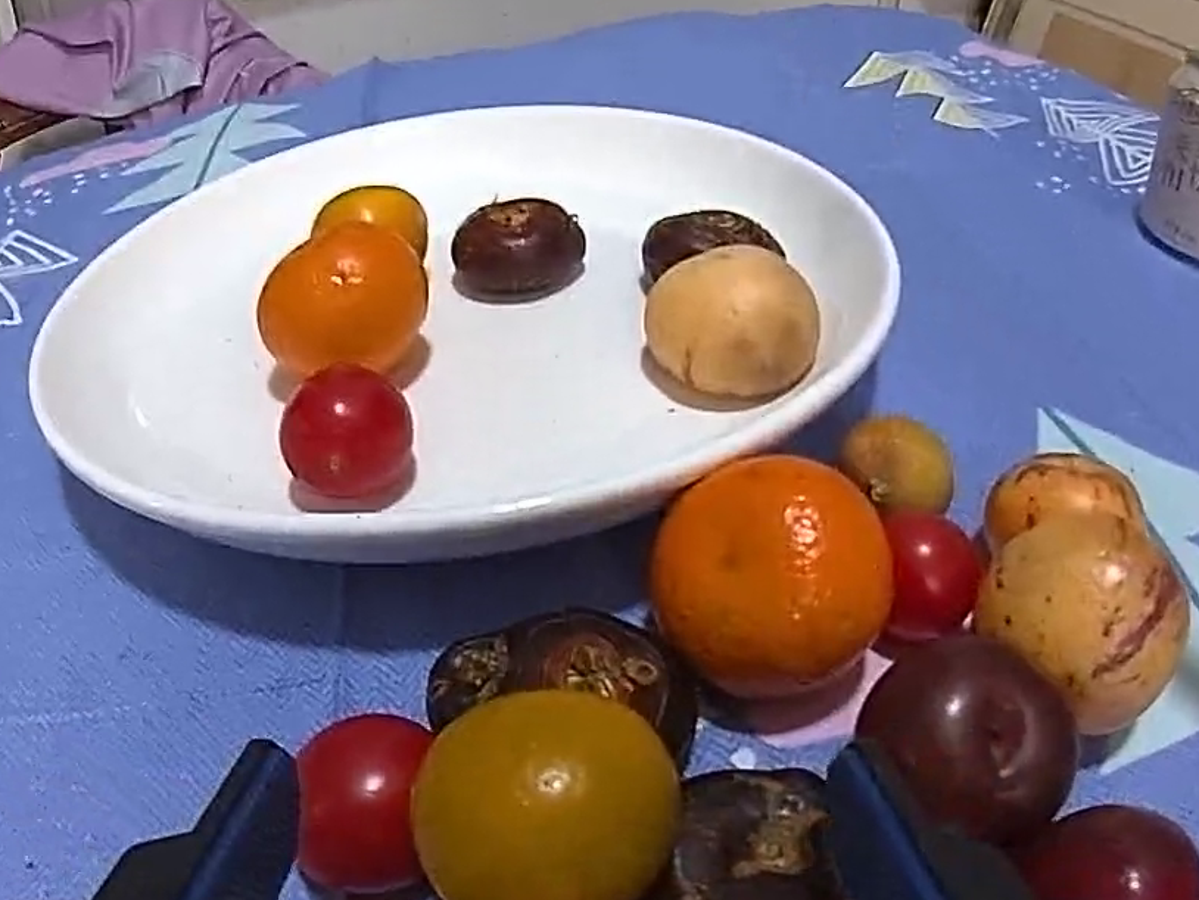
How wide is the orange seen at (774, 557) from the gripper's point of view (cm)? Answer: The breadth of the orange seen at (774, 557) is about 4.4 centimetres.
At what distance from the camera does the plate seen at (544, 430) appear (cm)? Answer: The camera sees the plate seen at (544, 430) at a depth of 22.9 centimetres.
